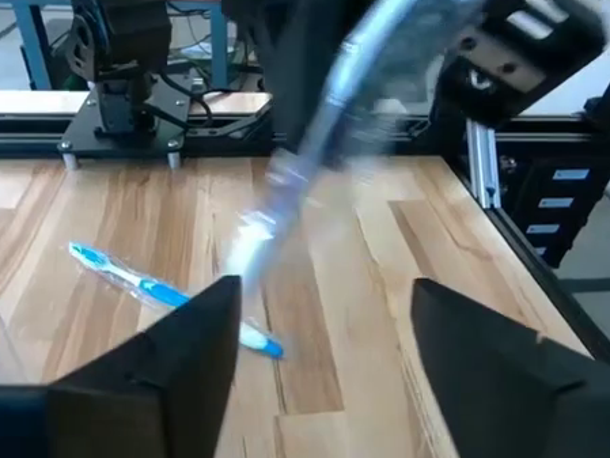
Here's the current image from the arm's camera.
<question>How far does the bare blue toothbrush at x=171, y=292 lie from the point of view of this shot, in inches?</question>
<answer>Somewhere near 12.5 inches.</answer>
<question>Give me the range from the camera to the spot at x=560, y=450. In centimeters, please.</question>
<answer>Estimated at 5.9 centimeters.</answer>
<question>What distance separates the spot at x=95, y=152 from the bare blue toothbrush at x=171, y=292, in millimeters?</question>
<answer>Around 208 millimeters, point to point.</answer>
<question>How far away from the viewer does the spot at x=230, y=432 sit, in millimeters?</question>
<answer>About 247 millimeters.</answer>
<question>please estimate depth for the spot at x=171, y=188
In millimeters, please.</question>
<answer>Approximately 431 millimeters.</answer>
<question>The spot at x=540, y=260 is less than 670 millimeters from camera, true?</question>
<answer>yes</answer>
